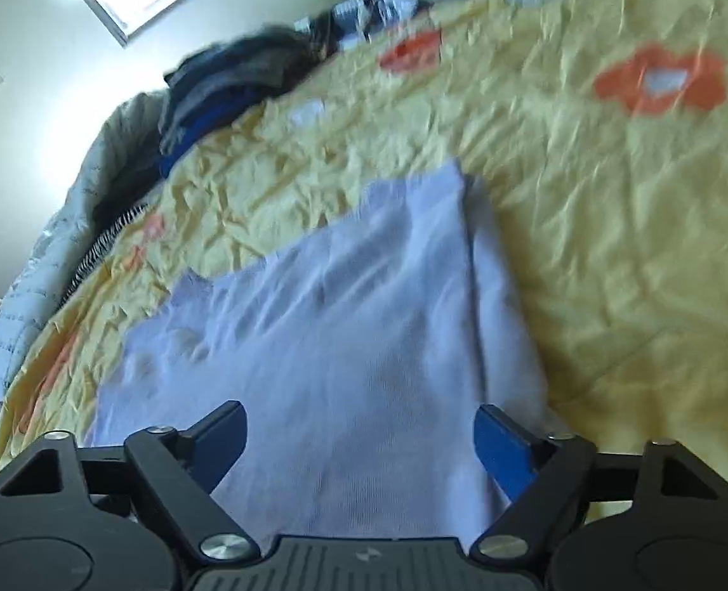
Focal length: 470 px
[request] Camera-to-surface at x=222, y=196 range (mm)? Roughly is fine. Digits only.
[reply] 482
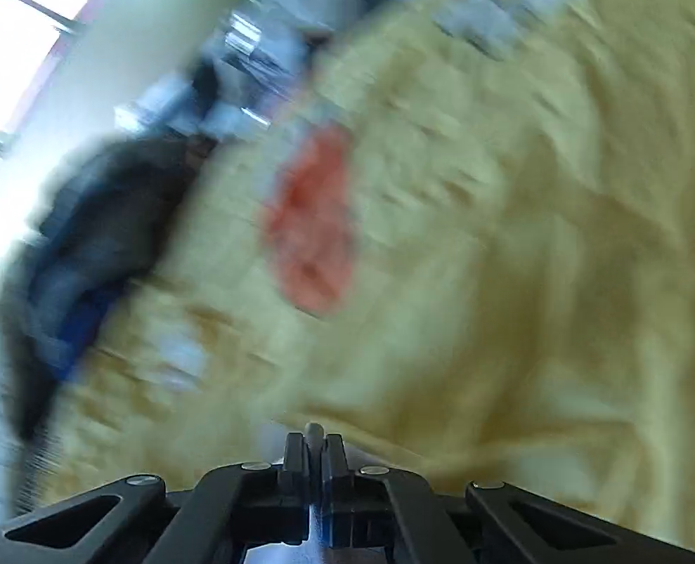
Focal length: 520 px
[request] Camera-to-surface at x=39, y=416 range (mm)? Roughly is fine. Digits only.
[reply] 734
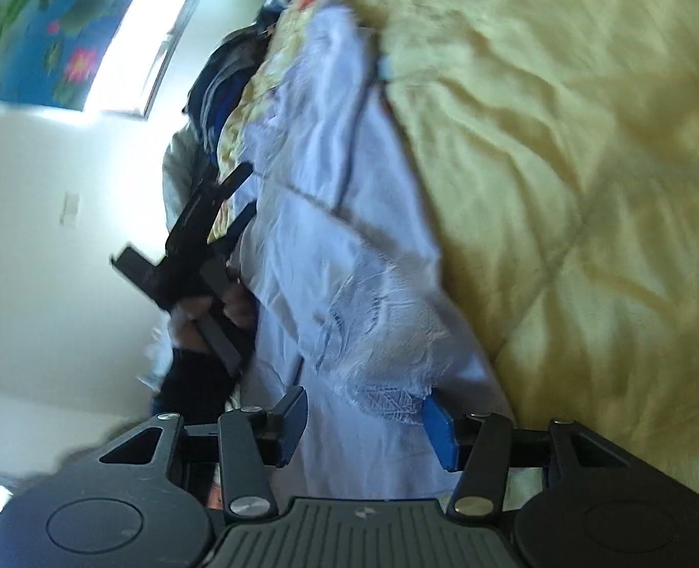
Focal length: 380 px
[request] Camera-to-surface at x=57, y=369 range (mm)? Roughly is fine. Digits only.
[reply] 1723
